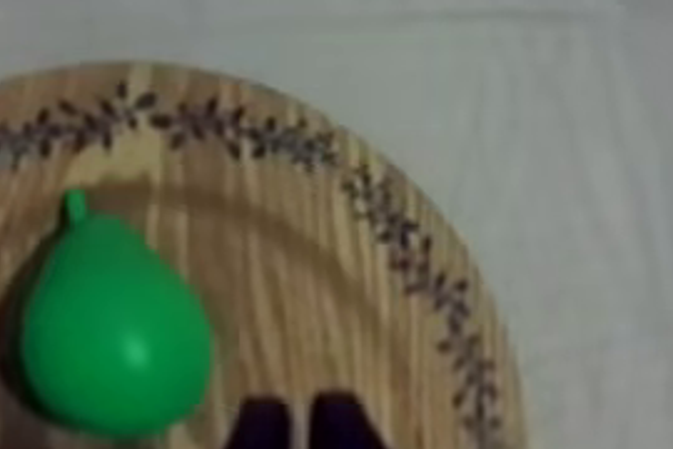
Q: The pear seen at [108, 337] — depth?
A: 32.8 centimeters.
Q: Measure how far the pear seen at [108, 337] and the board seen at [302, 223] are from each other.
A: 10.9 centimeters.
Q: Give your best guess for how wide the pear seen at [108, 337] is.
A: 7.3 centimeters.
